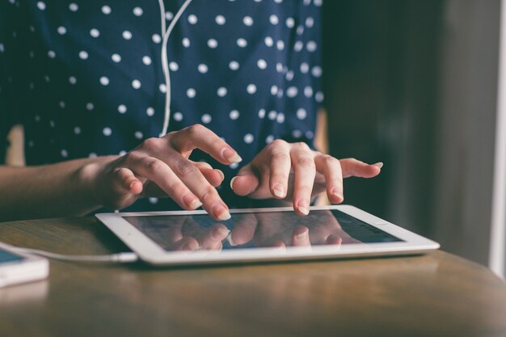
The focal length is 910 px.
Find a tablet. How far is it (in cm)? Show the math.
Pixel: (261, 234)
Edges: (96, 215), (438, 244)
Size in pixels = √((438 - 96)² + (244 - 215)²) = 343 px
Actual size ≈ 28.5 cm
Distance = focal length · actual size / size in pixels = 910 · 28.5 / 343 = 75.6 cm
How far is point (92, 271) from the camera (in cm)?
67.3
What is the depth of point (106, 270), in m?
0.674
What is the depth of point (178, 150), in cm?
88.9
